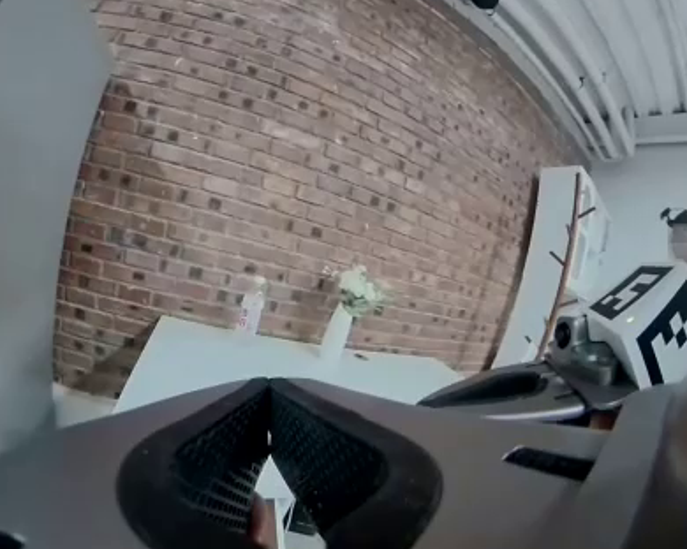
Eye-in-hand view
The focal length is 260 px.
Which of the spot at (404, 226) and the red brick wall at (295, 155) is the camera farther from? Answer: the spot at (404, 226)
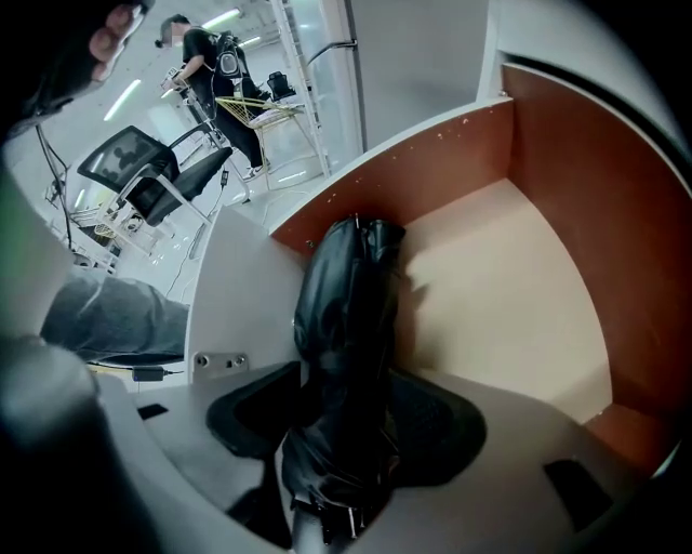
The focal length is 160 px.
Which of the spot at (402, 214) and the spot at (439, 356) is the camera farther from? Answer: the spot at (402, 214)
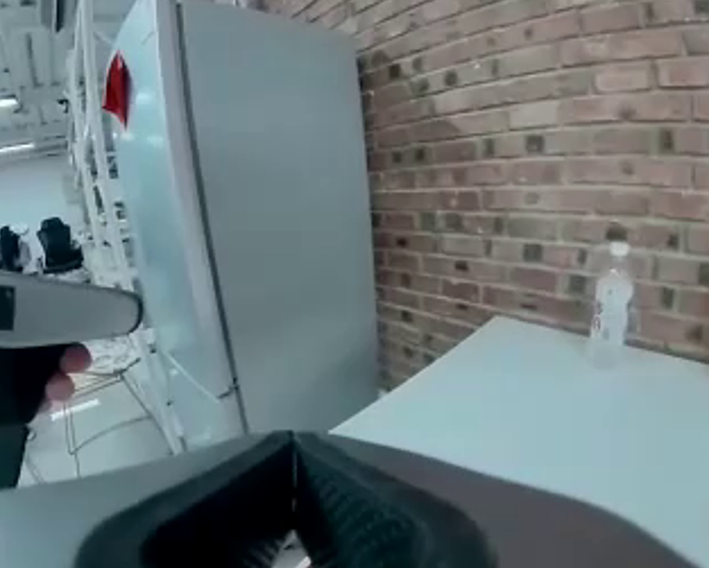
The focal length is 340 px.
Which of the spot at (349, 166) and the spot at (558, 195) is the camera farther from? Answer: the spot at (349, 166)
